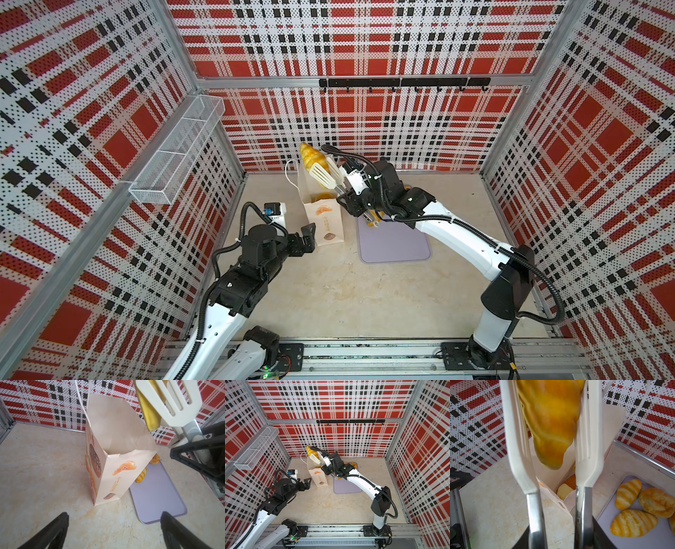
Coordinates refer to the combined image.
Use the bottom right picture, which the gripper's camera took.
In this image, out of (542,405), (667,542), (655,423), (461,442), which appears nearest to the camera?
(542,405)

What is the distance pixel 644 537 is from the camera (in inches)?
11.43

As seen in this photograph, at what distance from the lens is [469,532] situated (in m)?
0.37

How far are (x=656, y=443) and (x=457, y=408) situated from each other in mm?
809

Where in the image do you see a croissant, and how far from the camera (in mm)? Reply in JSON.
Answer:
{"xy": [550, 423], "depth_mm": 82}

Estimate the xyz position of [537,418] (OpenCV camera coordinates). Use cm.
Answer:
(-2.1, -3.6, 7.8)

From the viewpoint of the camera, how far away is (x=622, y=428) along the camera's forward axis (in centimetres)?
46.0

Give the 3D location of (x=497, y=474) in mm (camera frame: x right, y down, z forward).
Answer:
(-336, 46, 486)

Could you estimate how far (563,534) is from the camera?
0.33 meters

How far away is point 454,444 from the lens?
16.19 inches

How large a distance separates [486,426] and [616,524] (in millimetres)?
656

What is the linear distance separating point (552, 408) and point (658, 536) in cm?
43.6

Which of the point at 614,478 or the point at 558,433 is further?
the point at 614,478

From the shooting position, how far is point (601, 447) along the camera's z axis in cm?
6.2

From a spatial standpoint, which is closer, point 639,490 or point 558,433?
point 558,433

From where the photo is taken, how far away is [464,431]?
16.18 inches

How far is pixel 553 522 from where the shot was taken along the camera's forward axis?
0.35m

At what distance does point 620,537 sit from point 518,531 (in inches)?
13.66
